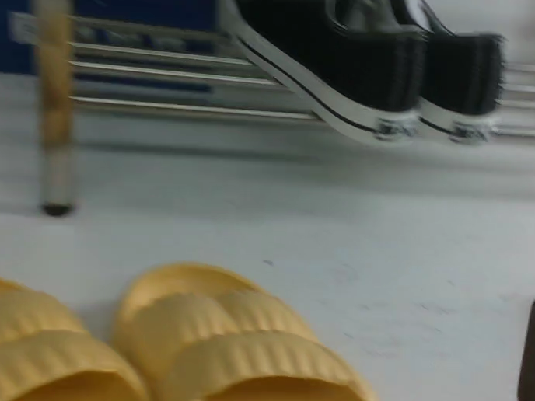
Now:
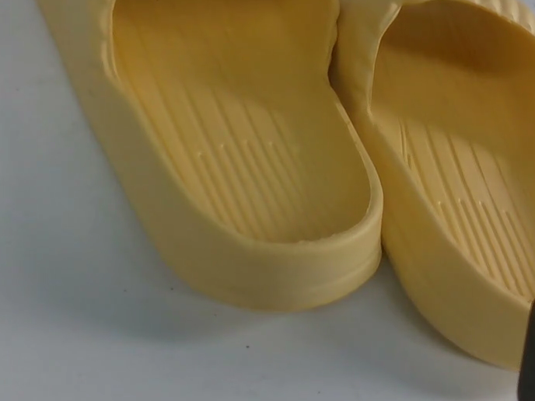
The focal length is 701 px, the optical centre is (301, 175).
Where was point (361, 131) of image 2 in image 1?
out of view
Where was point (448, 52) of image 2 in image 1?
[268, 391]
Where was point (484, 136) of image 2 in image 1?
out of view
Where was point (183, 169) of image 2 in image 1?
out of view
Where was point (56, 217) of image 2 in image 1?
out of view
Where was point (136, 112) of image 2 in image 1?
out of view
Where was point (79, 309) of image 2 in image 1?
out of view
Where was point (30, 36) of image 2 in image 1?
out of view
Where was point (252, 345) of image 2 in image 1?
out of view
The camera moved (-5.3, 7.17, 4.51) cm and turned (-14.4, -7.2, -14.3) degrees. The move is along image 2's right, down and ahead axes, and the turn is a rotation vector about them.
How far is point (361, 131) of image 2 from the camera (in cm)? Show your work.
Same point in image 1: out of view, so can't triangulate
Estimated depth ≈ 26.9 cm
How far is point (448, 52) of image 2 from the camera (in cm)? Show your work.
Same point in image 1: (268, 391)
Lens distortion: small
Without the rotation = (268, 391) rotated by (14.4, 7.2, 14.3) degrees = (327, 206)
Shift in y = 206 - 52 = 154 px
Pixels from centre = 206 - 175 = 31 px
Depth = (focal length * move down - pixels from centre * move ahead) / shift = (701 * 7.17 - 31 * 4.51) / 154 = (5026.17 - 139.81) / 154 = 4886.36 / 154 = 31.7 cm
